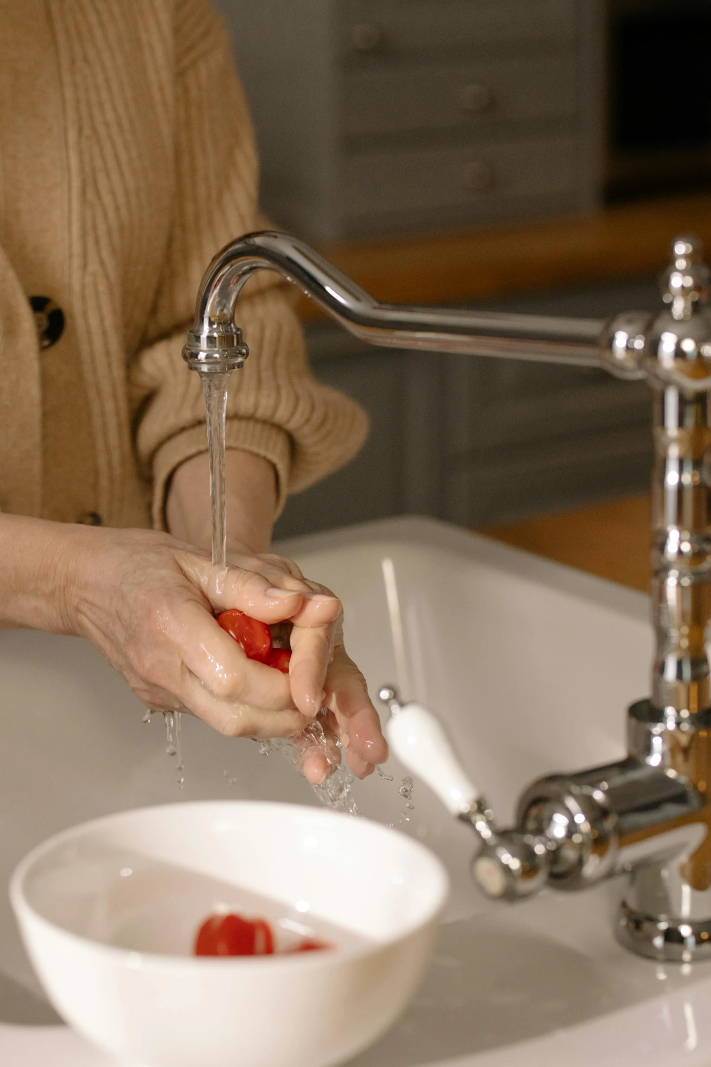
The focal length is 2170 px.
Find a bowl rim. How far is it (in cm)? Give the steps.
Position in the image: (217, 962)
Edge pixels: (8, 892), (443, 898)
Apparent size = √((443 − 8)² + (898 − 892)²) = 435 px
Real size ≈ 15.7 cm
Depth = focal length × real size / apparent size = 2170 × 15.7 / 435 = 78.3 cm
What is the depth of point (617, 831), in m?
0.910
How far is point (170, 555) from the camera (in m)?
1.025
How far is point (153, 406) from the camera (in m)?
1.327
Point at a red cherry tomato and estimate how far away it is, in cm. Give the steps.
Position in the image: (233, 937)
Edge pixels: (197, 937), (273, 938)
Apparent size = √((273 − 197)² + (938 − 937)²) = 76 px
Real size ≈ 2.9 cm
Depth = focal length × real size / apparent size = 2170 × 2.9 / 76 = 82.8 cm
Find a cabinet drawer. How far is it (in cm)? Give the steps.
Position in the image: (458, 175)
Edge pixels: (342, 188), (577, 164)
Apparent size = √((577 − 342)² + (188 − 164)²) = 236 px
Real size ≈ 32.2 cm
Depth = focal length × real size / apparent size = 2170 × 32.2 / 236 = 296.1 cm
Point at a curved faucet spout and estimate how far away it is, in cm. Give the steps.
Position in the image: (372, 314)
Edge pixels: (199, 291), (602, 346)
Apparent size = √((602 − 199)² + (346 − 291)²) = 407 px
Real size ≈ 17.5 cm
Depth = focal length × real size / apparent size = 2170 × 17.5 / 407 = 93.3 cm
